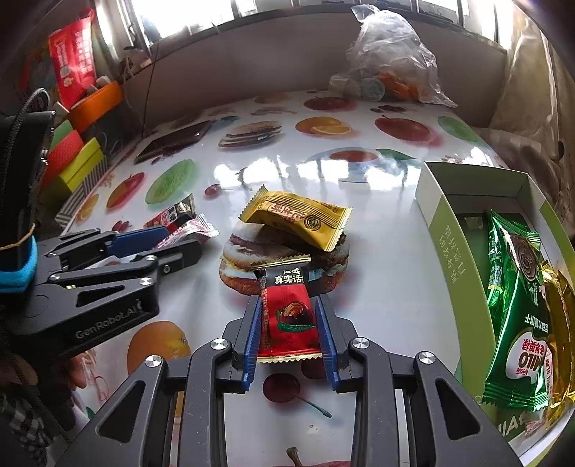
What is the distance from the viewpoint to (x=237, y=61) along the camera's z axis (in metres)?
0.38

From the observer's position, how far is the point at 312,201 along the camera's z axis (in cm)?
15.6

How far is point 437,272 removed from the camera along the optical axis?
4.89 inches

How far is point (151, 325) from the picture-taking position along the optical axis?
0.452 feet

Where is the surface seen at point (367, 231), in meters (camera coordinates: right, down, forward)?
(0.059, -0.010, 0.156)

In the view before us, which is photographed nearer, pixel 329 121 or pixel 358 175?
pixel 358 175

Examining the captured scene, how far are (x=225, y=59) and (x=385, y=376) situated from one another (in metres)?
0.61

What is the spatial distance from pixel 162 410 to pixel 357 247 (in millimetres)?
145

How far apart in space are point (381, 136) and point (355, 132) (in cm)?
3.4

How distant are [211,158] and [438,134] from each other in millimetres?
318

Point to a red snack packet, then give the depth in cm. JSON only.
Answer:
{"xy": [289, 318], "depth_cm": 11.2}

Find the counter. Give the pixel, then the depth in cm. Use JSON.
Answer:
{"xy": [388, 273], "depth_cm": 13.3}

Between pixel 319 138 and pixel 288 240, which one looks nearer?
pixel 288 240

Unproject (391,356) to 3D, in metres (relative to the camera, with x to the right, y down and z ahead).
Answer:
(0.042, 0.045, 0.074)

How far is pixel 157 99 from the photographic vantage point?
430mm

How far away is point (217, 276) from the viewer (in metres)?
0.15

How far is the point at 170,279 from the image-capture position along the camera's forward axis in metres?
0.16

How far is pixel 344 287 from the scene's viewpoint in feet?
0.44

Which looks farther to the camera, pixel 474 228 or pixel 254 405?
pixel 474 228
